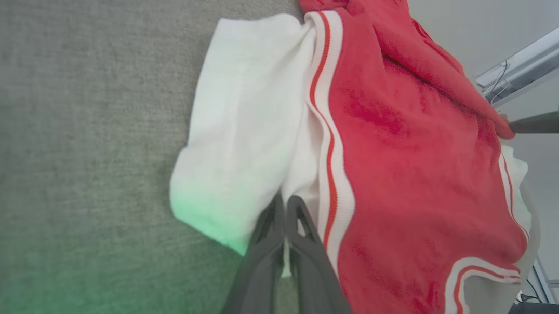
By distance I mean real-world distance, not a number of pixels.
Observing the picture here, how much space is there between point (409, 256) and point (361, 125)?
0.096 meters

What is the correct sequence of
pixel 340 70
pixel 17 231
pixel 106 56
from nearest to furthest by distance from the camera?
pixel 17 231 < pixel 106 56 < pixel 340 70

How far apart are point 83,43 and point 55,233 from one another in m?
0.078

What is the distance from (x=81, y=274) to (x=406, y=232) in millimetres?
175

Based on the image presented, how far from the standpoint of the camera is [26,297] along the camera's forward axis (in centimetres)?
7.2

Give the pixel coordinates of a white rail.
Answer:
(529,59)

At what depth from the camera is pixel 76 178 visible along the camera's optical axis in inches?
3.46

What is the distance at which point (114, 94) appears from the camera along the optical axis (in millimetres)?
105

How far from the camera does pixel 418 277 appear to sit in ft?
0.558

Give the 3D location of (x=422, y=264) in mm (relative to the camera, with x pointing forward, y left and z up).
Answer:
(175, -102, -77)

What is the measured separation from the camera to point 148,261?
9.0cm

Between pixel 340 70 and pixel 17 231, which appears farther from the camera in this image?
pixel 340 70

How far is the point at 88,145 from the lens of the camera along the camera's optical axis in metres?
0.093

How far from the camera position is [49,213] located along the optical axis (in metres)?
0.081

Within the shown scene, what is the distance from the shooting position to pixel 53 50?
0.101 metres

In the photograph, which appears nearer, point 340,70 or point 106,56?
point 106,56

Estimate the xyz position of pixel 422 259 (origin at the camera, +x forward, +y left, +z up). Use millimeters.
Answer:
(176, -102, -74)

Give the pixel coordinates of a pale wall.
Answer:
(456,12)
